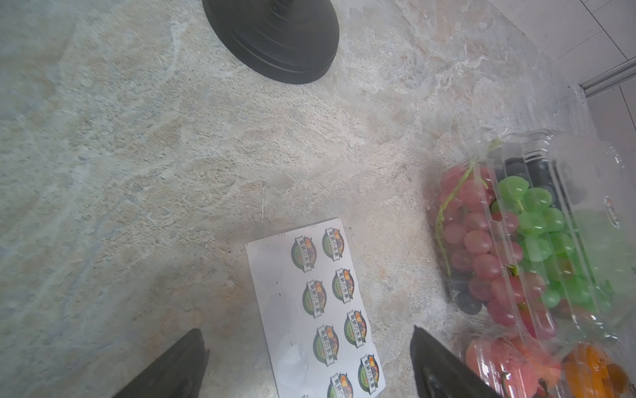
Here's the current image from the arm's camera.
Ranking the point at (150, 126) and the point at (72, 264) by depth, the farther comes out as the point at (150, 126).
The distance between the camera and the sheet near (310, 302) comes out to 14.7cm.
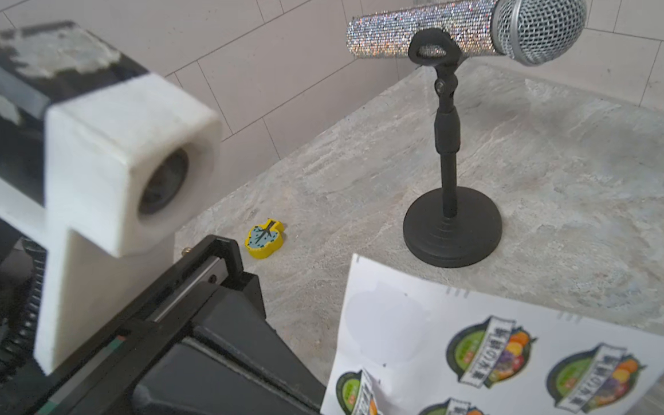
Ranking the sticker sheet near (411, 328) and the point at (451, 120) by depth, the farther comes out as the point at (451, 120).
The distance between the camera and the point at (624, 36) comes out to 51.0cm.
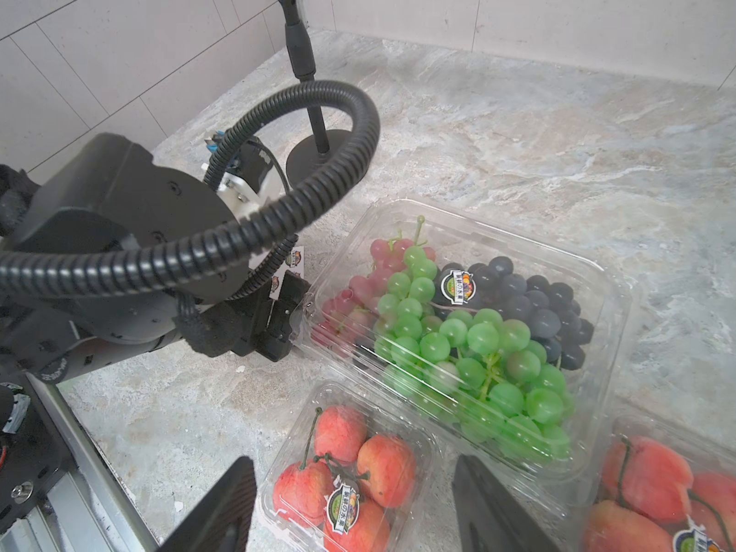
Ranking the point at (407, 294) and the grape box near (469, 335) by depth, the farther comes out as the point at (407, 294).
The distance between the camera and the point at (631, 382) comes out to 24.9cm.
